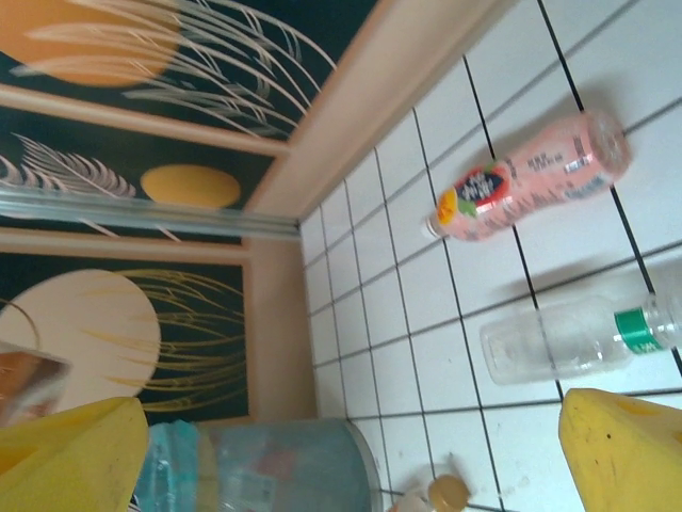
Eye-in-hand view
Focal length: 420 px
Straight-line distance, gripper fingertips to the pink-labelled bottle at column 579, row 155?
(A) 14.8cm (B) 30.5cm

(B)

